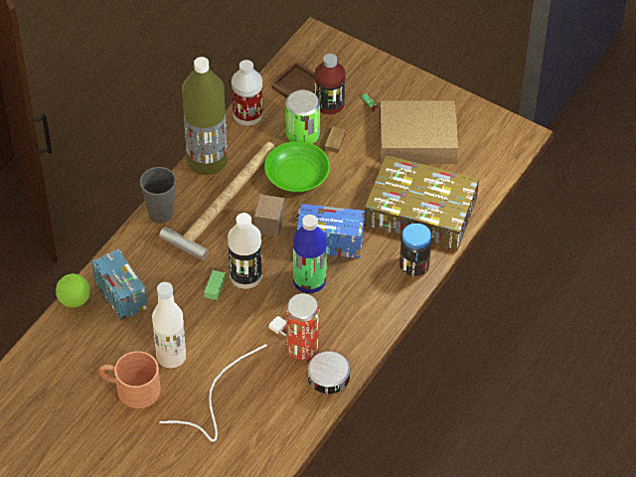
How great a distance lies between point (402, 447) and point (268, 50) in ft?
4.512

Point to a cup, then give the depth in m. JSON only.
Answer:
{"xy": [159, 193], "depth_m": 4.149}

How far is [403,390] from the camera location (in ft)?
16.059

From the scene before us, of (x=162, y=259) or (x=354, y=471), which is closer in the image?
(x=162, y=259)

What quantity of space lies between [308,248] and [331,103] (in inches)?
19.79

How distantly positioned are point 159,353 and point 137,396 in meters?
0.111

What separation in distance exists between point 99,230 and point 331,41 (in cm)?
104.4

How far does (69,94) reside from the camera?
549.2cm

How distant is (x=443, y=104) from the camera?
428.1 cm

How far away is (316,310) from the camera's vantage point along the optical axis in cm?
382.7

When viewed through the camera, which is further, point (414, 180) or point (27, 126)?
point (27, 126)

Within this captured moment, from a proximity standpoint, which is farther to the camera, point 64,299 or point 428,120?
point 428,120

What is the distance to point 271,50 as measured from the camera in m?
5.601

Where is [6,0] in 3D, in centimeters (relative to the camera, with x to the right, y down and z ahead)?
(-70.2, -53.6, 439.0)

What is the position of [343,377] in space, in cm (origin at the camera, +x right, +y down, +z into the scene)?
(5.0, 27.5, 386.8)

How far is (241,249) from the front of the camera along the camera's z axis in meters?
3.937

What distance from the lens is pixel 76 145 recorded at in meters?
5.378

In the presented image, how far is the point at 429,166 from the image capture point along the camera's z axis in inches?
163.81
